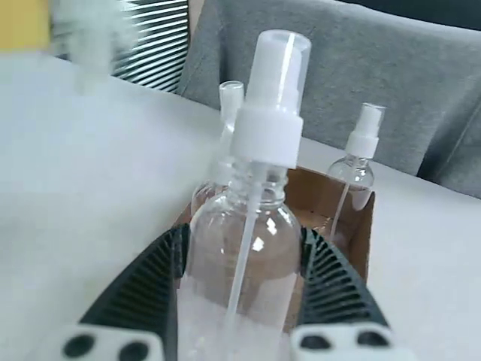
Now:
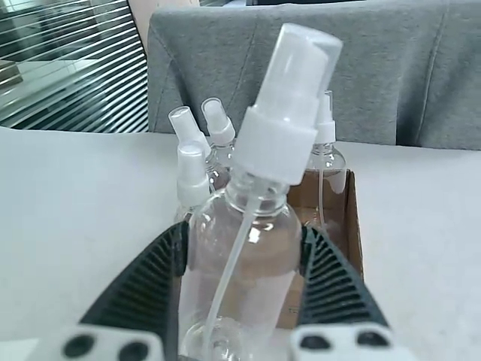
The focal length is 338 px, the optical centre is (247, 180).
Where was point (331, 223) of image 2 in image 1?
[339, 236]
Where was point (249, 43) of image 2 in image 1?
[306, 34]
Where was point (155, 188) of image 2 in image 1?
[173, 151]
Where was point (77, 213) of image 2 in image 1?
[91, 154]
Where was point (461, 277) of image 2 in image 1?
[455, 322]
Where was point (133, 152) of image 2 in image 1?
[157, 109]
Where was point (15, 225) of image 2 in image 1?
[26, 149]
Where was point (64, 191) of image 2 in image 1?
[81, 129]
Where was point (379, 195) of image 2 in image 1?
[392, 221]
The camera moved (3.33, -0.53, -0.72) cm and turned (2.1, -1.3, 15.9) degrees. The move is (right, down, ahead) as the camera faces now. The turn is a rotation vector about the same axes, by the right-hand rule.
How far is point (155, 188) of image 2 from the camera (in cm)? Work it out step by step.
In image 1: (173, 151)
Lens distortion: small
Without the rotation = (173, 151) rotated by (-2.1, 1.3, -15.9) degrees = (178, 184)
Shift in x = 178 − 155 = 23 px
Pixels from centre = 178 − 247 = -69 px
Depth = (focal length × move right − pixels from centre × move ahead) / shift = (338 × 3.33 − (-69) × (-0.72)) / 23 = (1125.54 − 49.68) / 23 = 1075.86 / 23 = 46.8 cm
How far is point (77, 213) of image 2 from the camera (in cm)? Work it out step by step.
In image 1: (91, 154)
Lens distortion: small
Without the rotation = (91, 154) rotated by (-2.1, 1.3, -15.9) degrees = (101, 209)
Shift in x = 101 − 77 = 24 px
Pixels from centre = 101 − 247 = -146 px
Depth = (focal length × move right − pixels from centre × move ahead) / shift = (338 × 3.33 − (-146) × (-0.72)) / 24 = (1125.54 − 105.12) / 24 = 1020.42 / 24 = 42.5 cm
